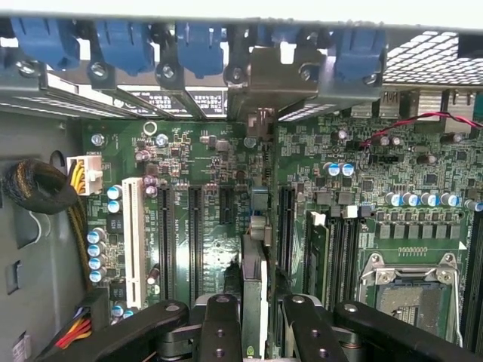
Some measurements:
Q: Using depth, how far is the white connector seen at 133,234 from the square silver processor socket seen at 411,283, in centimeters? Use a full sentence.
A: The distance of the white connector seen at 133,234 from the square silver processor socket seen at 411,283 is about 20.1 cm.
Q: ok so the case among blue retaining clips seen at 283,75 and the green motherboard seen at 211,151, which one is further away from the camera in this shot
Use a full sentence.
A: Comparing the case among blue retaining clips seen at 283,75 with the green motherboard seen at 211,151, the object at greater depth is the green motherboard.
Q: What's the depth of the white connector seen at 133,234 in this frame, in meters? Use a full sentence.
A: The white connector seen at 133,234 lies at roughly 0.193 m from the camera.
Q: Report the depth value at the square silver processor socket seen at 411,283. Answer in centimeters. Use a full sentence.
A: The depth of the square silver processor socket seen at 411,283 is 21.7 cm.
